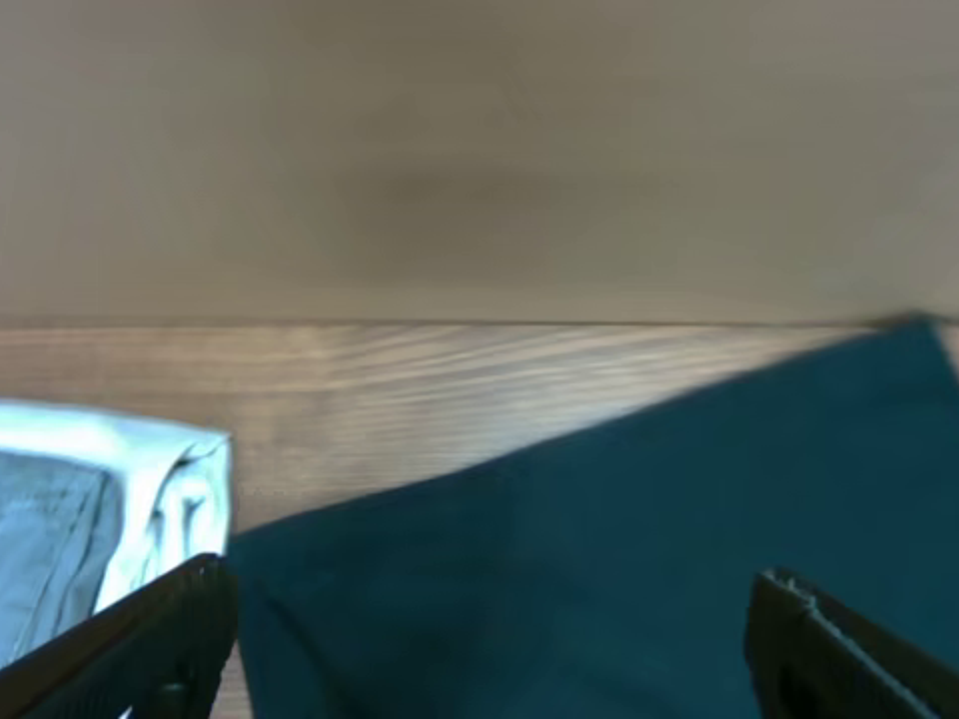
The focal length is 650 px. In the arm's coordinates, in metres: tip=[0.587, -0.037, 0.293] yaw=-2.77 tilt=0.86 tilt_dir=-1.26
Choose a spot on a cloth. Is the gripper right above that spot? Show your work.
Cloth: at (522, 588)
Going straight down, the gripper lands at: (456, 625)
Gap right in the image ≈ 0.037 m
Gap up in the image ≈ 0.020 m
Image right, in the arm's axes = (cos(yaw), sin(yaw)) = (cos(-2.77), sin(-2.77)) = (-0.932, -0.363)
Image up, in the arm's axes = (-sin(yaw), cos(yaw)) = (0.363, -0.932)
Move = gap right × image right + gap up × image up = 0.037 × (-0.932, -0.363) + 0.020 × (0.363, -0.932) = (-0.027, -0.032) m
Target = tip + move = (0.587, -0.037) + (-0.027, -0.032) = (0.560, -0.069) m
Distance to move = √((-0.027)² + (-0.032)²) = 0.042 m
Lined up (within 0.02 m)? 0.042 ≥ 0.02, so no
